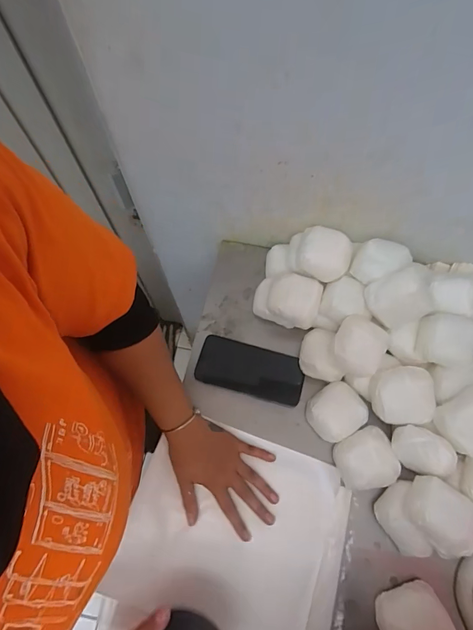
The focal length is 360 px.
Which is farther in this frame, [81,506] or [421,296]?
[421,296]

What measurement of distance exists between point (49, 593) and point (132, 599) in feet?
0.936

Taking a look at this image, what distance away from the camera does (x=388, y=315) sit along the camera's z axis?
51.5 centimetres

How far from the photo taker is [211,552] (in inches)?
18.95

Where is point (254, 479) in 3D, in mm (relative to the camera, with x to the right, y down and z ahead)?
(26, 238, 513)

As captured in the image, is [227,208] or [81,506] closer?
[81,506]

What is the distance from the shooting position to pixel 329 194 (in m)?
0.517

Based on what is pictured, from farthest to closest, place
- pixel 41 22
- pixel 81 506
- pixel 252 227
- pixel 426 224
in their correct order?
pixel 252 227
pixel 426 224
pixel 41 22
pixel 81 506

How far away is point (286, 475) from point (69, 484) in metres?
0.361

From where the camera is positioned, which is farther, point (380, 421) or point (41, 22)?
point (380, 421)

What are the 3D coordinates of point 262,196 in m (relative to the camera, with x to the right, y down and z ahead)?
(0.040, -0.181, 0.542)

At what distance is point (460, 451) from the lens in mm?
475

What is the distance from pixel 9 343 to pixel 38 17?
437 millimetres

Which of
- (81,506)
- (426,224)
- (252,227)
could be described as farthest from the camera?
(252,227)

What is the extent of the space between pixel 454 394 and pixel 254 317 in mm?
315

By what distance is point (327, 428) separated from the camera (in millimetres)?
517

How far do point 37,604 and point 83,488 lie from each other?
6.7 cm

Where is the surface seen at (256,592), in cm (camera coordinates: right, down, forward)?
(2.6, 36.0, 46.0)

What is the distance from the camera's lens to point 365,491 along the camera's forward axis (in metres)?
0.508

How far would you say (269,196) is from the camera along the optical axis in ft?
1.767

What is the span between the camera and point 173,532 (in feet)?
1.587

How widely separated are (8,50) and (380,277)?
1.980 feet

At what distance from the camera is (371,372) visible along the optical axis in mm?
515
